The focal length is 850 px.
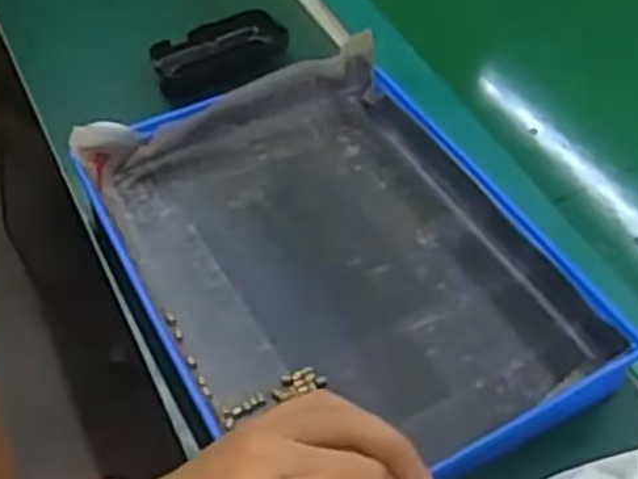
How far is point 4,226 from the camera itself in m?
1.605

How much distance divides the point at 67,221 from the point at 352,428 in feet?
4.218

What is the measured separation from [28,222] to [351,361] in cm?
122.6

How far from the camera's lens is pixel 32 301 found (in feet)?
4.874

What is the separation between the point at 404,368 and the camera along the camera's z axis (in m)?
0.502

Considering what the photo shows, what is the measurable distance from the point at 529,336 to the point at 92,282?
3.789 feet

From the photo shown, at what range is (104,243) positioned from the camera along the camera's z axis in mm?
550

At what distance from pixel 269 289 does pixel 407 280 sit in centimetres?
8.8

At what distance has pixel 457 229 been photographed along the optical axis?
0.576 metres

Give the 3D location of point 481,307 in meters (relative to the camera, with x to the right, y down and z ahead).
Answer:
(0.101, 0.042, 0.529)

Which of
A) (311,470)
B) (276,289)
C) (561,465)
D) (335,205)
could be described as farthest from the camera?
(335,205)

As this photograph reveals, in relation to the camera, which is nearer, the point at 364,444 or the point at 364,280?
the point at 364,444

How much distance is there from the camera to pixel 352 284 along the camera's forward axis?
1.790 ft

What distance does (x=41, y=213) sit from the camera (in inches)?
62.20

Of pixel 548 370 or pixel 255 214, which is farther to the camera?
pixel 255 214

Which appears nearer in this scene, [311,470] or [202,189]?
[311,470]

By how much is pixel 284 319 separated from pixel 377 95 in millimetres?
204

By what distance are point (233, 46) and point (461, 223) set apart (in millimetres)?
261

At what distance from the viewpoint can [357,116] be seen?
65.4 centimetres

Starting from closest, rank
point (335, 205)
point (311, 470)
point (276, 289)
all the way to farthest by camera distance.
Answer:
1. point (311, 470)
2. point (276, 289)
3. point (335, 205)

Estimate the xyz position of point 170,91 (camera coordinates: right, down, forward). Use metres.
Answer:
(-0.120, -0.119, 0.689)

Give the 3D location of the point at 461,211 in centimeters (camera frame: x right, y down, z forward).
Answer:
(9.8, -1.9, 58.5)

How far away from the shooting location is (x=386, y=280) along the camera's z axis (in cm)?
54.6
